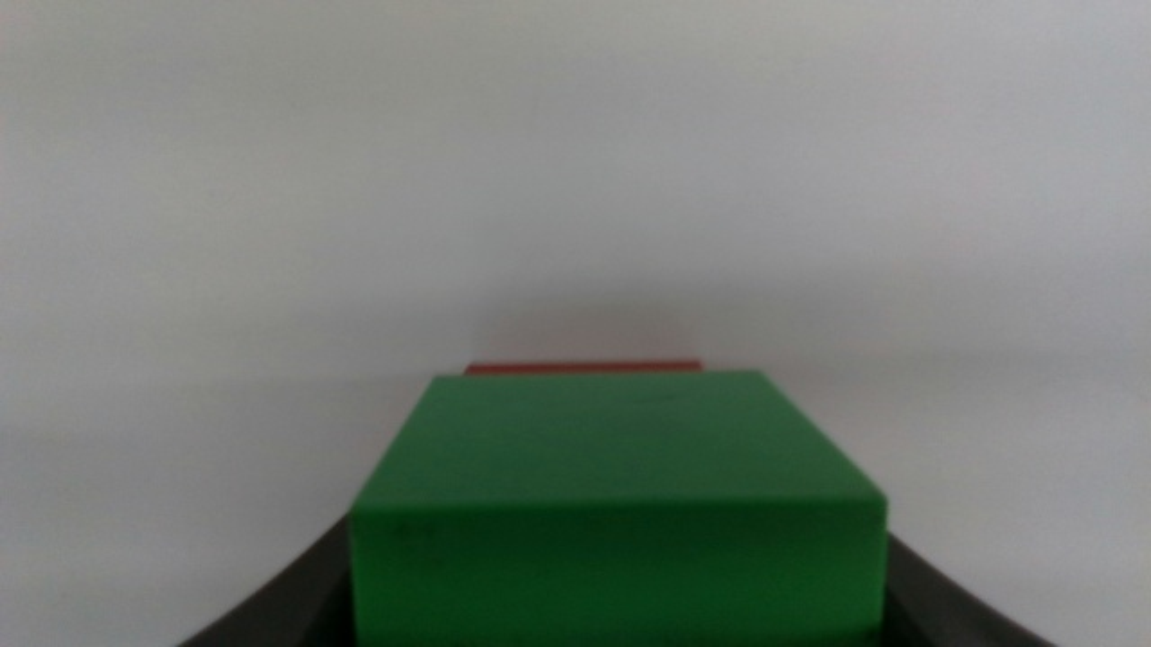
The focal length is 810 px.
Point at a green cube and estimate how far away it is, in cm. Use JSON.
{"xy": [605, 509], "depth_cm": 8.0}
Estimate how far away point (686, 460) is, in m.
0.092
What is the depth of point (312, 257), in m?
0.177
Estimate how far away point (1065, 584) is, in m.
0.187
